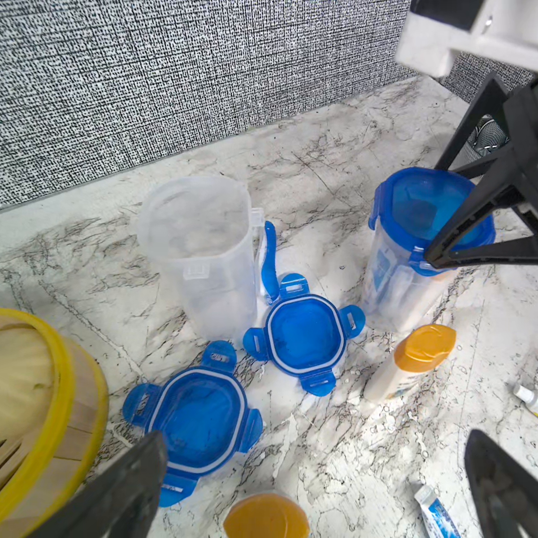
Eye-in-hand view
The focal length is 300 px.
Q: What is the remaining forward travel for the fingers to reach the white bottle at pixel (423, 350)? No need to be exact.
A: about 91 mm
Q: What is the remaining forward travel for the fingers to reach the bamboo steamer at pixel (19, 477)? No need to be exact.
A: about 50 mm
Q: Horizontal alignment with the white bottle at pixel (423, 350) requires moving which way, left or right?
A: right
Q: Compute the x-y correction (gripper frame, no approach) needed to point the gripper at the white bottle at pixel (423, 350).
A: right 74 mm, down 42 mm
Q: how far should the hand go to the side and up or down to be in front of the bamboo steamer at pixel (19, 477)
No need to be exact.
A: left 179 mm, down 101 mm
